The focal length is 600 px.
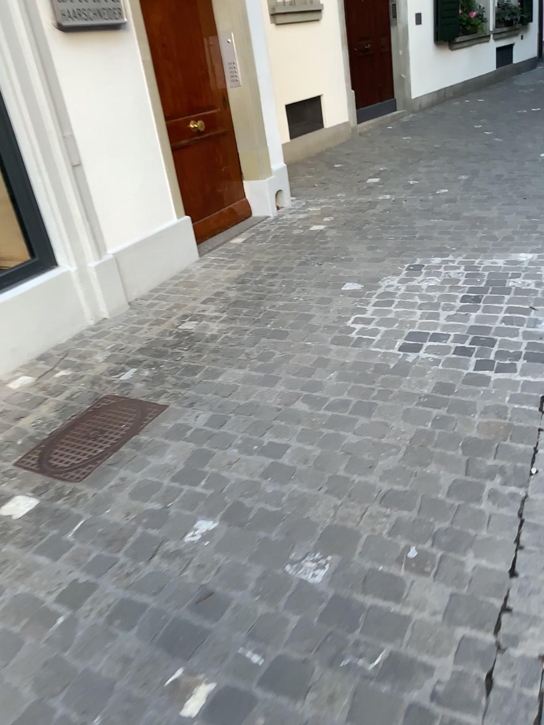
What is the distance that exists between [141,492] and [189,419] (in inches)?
17.1

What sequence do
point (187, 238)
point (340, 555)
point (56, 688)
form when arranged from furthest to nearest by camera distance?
point (187, 238) → point (340, 555) → point (56, 688)

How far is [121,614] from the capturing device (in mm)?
1585

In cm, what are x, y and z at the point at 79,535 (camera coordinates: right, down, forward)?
(-60, 56, 188)

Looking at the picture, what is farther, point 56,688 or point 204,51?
point 204,51

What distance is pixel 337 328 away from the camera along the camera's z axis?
2.92m

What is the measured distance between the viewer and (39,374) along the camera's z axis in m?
2.94

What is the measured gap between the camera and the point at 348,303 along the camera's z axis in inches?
125

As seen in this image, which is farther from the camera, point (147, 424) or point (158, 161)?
point (158, 161)

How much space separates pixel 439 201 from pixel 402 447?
10.2 ft

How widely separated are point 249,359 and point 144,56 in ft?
6.98

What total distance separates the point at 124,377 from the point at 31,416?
17.2 inches

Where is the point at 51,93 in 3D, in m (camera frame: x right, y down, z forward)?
(-1.11, -1.32, 3.06)

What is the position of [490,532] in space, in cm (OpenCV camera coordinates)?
(60, 49, 166)

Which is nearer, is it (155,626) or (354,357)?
(155,626)

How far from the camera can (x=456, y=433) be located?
207 cm

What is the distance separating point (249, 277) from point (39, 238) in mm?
1230

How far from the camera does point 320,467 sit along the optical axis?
2016mm

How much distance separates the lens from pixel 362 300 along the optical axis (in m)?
3.19

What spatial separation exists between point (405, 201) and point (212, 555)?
373cm

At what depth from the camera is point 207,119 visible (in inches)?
178

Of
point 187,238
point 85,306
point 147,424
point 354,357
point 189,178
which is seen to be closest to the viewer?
point 147,424

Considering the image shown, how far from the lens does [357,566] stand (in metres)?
1.62
